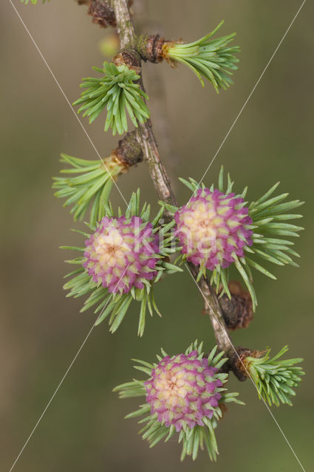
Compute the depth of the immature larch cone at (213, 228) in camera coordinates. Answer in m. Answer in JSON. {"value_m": 0.087}
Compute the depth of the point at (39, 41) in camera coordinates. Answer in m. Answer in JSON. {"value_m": 0.135}
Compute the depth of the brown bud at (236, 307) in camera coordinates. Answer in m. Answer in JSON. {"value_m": 0.110}
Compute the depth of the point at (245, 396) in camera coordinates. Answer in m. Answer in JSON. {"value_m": 0.136}
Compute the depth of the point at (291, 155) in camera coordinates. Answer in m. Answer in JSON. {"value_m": 0.134}
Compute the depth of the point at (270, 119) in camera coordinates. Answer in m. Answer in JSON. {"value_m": 0.133}
